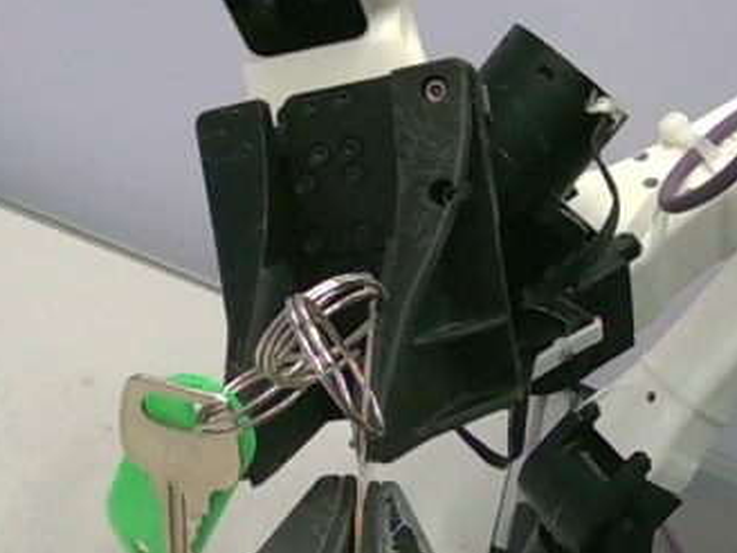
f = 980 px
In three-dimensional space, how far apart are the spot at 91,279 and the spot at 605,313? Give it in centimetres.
About 54.4cm
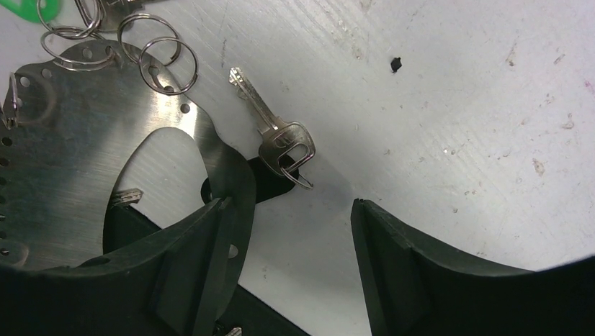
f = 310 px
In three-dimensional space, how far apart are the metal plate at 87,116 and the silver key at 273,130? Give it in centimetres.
About 8.3cm
